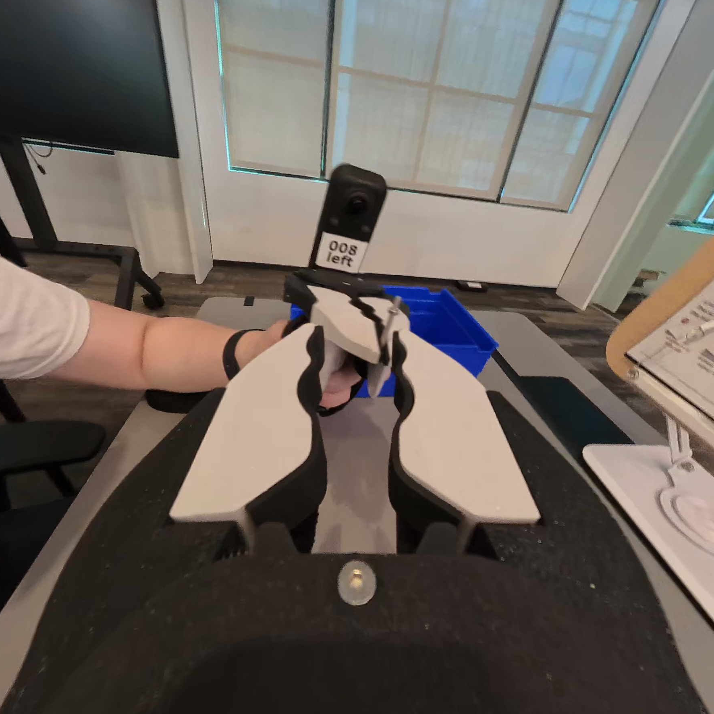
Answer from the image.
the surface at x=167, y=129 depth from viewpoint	1.3 m
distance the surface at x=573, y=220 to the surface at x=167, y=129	3.3 m
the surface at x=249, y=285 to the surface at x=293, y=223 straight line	0.6 m
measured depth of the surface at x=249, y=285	2.6 m
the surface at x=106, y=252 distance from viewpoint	1.5 m
